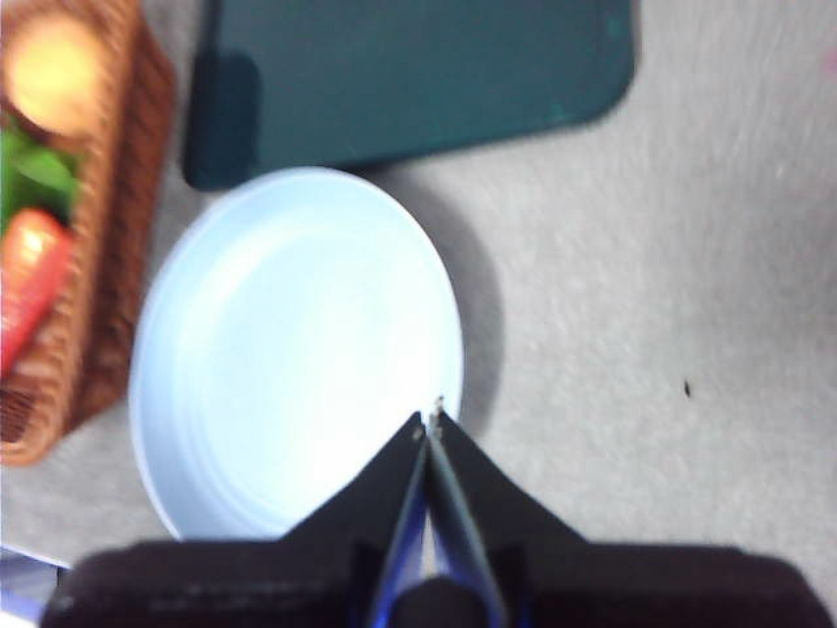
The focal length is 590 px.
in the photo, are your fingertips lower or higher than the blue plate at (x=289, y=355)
In the photo, the fingertips appear lower than the blue plate at (x=289, y=355).
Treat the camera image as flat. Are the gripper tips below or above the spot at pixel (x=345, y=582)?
In the camera image, the gripper tips are above the spot at pixel (x=345, y=582).
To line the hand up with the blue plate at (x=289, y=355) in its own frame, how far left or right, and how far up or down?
Move 7.5 cm to the left and 6.3 cm down.
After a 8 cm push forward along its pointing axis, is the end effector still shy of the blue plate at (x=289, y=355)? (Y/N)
Y.
